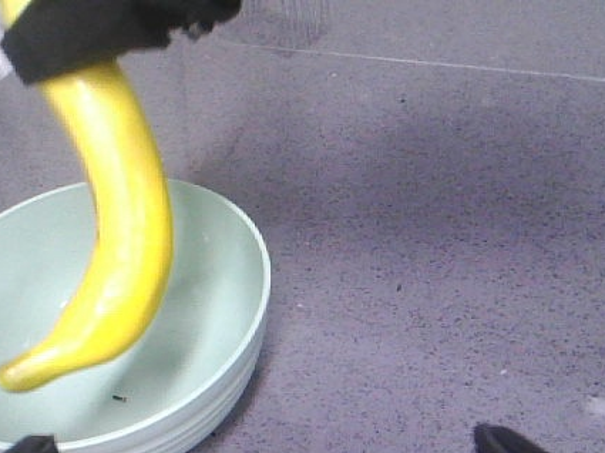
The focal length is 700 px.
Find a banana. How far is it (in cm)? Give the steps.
Pixel: (114, 302)
Endpoints: (76, 369), (120, 70)
Apparent size = sqrt((120 - 76)^2 + (369 - 70)^2) = 302 px
Real size ≈ 12.0 cm
Distance = focal length * real size / apparent size = 700 * 12.0 / 302 = 27.8 cm
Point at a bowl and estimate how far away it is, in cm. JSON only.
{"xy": [121, 416], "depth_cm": 42.5}
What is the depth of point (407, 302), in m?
0.472
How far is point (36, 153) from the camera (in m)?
0.636
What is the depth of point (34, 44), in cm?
24.5
